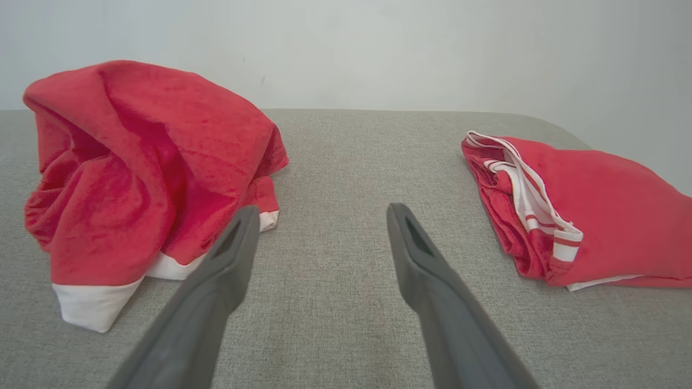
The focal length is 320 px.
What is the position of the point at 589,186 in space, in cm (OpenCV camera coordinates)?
(19.3, -0.7, 25.8)

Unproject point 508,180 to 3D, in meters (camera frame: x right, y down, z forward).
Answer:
(0.134, -0.011, 0.268)

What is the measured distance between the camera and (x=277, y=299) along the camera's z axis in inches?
7.82

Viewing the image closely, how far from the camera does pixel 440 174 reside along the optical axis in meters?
0.315

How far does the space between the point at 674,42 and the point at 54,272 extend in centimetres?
92.5

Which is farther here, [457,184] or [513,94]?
[513,94]

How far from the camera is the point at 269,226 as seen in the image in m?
0.236

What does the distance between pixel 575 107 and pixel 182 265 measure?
2.464 ft

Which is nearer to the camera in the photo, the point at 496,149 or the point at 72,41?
the point at 496,149

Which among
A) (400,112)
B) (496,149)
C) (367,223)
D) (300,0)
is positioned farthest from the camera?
(300,0)

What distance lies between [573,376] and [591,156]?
207mm

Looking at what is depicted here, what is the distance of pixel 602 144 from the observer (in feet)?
2.266

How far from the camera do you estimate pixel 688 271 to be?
217 millimetres

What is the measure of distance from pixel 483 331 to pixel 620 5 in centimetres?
74.5

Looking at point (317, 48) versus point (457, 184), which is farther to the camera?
point (317, 48)

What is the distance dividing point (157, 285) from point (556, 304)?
258mm

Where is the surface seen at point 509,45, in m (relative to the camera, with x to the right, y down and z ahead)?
(0.294, -0.267, 0.588)

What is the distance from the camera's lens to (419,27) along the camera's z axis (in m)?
0.571

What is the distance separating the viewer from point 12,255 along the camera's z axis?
8.29 inches

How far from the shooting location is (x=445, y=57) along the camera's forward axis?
59.7 centimetres

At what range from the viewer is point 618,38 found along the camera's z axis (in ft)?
1.905

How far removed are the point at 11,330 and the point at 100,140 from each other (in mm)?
128

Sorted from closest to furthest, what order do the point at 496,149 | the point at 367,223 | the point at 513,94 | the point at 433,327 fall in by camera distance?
the point at 433,327 → the point at 367,223 → the point at 496,149 → the point at 513,94
